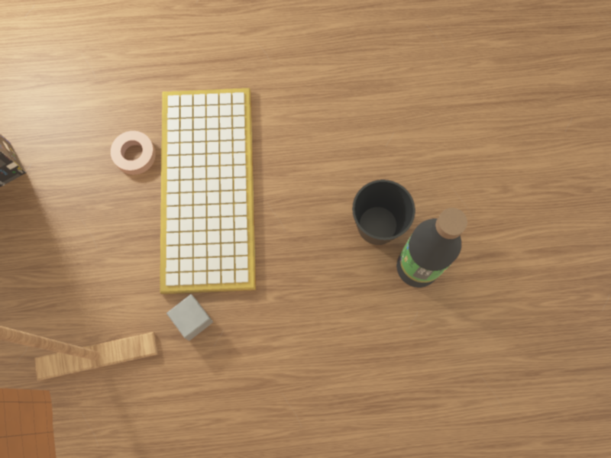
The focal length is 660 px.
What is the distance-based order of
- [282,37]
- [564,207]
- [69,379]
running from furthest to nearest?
[282,37] → [564,207] → [69,379]

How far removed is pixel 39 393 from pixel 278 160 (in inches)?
18.45

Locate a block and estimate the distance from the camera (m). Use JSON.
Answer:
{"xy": [189, 317], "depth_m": 0.865}

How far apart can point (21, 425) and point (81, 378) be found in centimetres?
30.4

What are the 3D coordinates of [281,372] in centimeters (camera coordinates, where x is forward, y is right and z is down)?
(88.2, -3.2, 19.1)

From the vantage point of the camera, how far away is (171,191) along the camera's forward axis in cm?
93.1

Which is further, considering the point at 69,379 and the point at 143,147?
the point at 143,147

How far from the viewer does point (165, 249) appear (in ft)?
2.993

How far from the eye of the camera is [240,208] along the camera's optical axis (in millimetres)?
924

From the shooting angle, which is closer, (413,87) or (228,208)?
(228,208)

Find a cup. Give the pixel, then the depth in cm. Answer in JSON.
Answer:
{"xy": [383, 211], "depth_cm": 93.5}

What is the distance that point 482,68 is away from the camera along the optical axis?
998 millimetres

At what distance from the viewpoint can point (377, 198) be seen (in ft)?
2.989

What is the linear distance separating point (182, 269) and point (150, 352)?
11.7cm

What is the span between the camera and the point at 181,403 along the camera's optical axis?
87.2 cm

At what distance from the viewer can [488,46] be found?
100.7 centimetres

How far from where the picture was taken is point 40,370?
2.862ft

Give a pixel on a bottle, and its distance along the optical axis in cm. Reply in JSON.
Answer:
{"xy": [431, 248], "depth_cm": 75.1}

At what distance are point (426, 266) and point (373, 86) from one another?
1.090 ft

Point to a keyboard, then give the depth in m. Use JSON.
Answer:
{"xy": [207, 192], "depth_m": 0.933}

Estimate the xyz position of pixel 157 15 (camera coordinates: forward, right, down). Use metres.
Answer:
(1.024, -0.229, -0.331)
